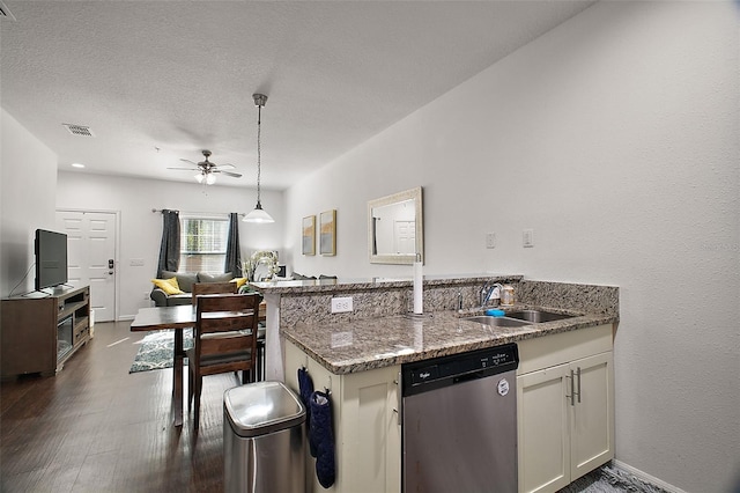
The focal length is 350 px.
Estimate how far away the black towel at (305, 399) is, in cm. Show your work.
Edge pixels: (304, 367), (311, 455)
Actual size: about 35.4 cm
Size in pixels = sqrt((311 - 304)^2 + (455 - 367)^2) = 88 px
Depth = focal length * actual size / size in pixels = 350 * 35.4 / 88 = 140.8 cm
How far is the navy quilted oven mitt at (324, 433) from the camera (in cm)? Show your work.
Edge pixels: (319, 391), (325, 489)
Actual size: about 33.2 cm
Size in pixels = sqrt((325 - 319)^2 + (489 - 391)^2) = 98 px
Depth = focal length * actual size / size in pixels = 350 * 33.2 / 98 = 118.6 cm
